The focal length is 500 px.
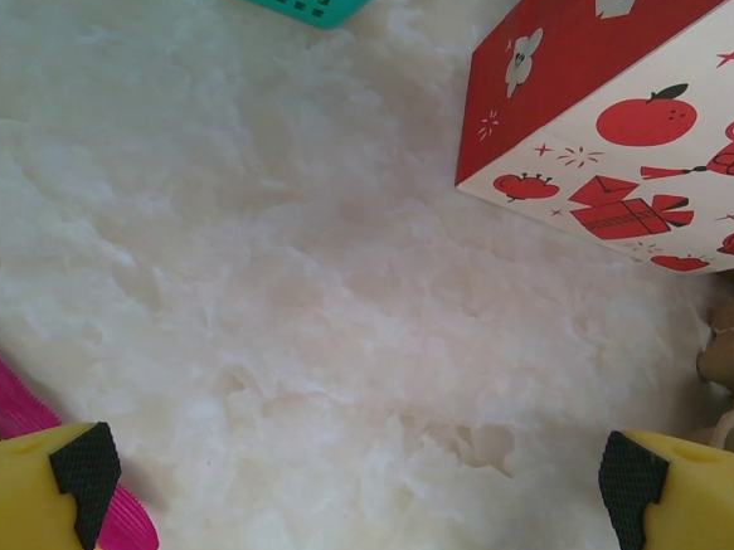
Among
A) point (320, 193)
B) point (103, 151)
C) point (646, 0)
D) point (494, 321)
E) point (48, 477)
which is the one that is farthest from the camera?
point (494, 321)

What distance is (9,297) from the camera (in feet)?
0.696

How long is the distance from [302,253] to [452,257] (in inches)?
3.71

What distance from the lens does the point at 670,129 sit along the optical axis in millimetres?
227

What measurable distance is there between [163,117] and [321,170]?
0.290 feet

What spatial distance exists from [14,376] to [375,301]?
0.564ft

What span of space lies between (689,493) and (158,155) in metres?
0.253

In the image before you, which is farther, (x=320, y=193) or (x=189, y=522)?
(x=320, y=193)

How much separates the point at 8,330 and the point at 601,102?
0.916 ft

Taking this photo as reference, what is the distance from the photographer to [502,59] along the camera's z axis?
0.301 m

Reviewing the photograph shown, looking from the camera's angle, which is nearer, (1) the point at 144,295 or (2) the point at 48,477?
(2) the point at 48,477

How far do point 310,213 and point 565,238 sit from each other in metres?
0.182

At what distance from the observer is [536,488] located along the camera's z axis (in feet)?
0.961

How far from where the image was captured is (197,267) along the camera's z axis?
0.246m

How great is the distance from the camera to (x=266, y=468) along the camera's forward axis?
23.8cm

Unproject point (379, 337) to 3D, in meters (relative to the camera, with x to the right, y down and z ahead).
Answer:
(0.007, 0.035, 0.275)

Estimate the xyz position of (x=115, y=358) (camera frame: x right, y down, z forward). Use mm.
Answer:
(-115, 38, 223)

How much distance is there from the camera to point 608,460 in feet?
0.312

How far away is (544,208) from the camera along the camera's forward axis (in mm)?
319

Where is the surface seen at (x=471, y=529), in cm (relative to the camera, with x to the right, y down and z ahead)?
(5.7, 13.9, 27.2)

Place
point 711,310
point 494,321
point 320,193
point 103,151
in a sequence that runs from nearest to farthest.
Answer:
point 103,151
point 320,193
point 494,321
point 711,310

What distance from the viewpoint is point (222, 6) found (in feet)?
0.922

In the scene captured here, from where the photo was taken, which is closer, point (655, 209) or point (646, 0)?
point (646, 0)
